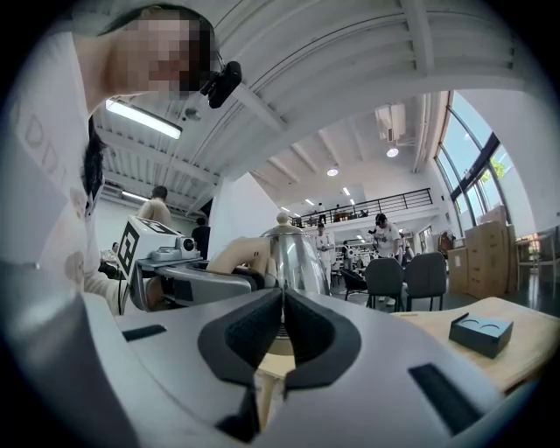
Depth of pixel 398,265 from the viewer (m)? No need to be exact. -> 1.1 m
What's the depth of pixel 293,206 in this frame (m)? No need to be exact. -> 8.2 m
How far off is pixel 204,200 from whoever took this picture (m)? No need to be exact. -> 3.3 m
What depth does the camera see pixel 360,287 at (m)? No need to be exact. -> 1.7 m
